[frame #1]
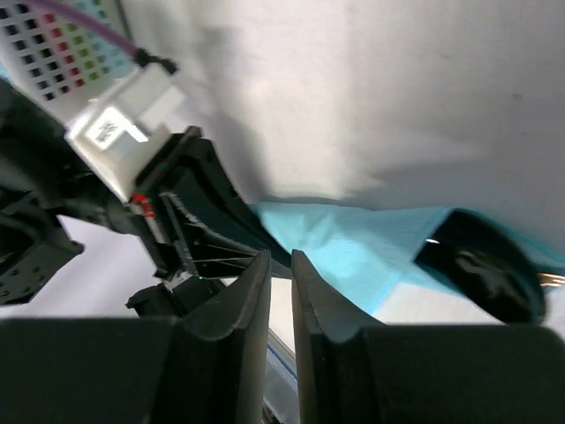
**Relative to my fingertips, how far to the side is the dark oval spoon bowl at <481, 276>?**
Right by 7.3cm

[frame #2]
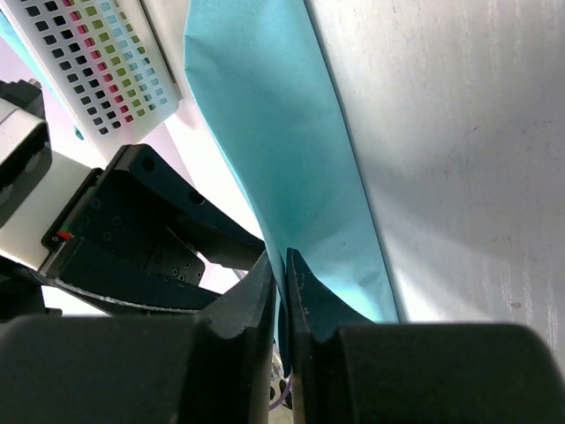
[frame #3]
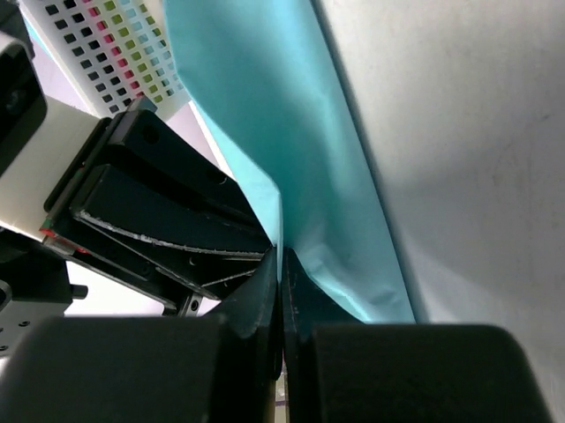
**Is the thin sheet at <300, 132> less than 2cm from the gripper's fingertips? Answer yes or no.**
No

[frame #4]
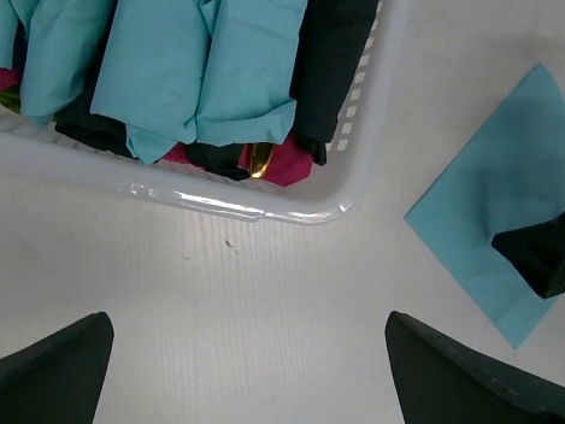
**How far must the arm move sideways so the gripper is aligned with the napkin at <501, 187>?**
Right by 24.1cm

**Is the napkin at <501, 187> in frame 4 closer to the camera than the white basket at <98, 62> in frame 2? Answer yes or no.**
No

